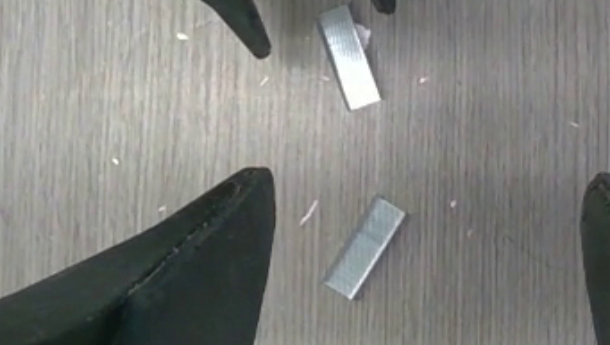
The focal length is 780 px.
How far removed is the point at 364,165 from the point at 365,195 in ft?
0.035

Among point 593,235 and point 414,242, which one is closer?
point 593,235

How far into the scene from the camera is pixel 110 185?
0.288 metres

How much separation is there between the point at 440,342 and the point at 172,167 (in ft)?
0.370

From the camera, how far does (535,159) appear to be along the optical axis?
26.6cm

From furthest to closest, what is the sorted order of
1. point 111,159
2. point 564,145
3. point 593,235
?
point 111,159 > point 564,145 > point 593,235

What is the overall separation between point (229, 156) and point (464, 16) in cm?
9.6

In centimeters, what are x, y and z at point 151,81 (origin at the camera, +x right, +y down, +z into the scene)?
(-5.3, -3.3, 28.4)

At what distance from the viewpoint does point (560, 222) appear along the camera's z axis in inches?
10.49

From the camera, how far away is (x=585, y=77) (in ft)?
0.858

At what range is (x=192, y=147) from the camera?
0.929 ft

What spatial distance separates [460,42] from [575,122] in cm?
5.0

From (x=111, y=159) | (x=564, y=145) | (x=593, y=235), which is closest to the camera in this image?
(x=593, y=235)

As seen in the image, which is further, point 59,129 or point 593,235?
point 59,129

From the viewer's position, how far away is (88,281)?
9.8 centimetres

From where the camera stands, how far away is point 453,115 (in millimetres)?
269

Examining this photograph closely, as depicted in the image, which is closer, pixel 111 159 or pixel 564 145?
pixel 564 145

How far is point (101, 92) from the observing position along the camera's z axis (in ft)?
0.940

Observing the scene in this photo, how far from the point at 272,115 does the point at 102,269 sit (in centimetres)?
18.0

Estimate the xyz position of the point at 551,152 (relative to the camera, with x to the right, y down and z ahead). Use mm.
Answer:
(87, -7, 265)

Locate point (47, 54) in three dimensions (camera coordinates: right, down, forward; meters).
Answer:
(-0.089, -0.042, 0.288)

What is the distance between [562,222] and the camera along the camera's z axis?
10.48 inches

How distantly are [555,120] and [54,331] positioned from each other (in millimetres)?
218
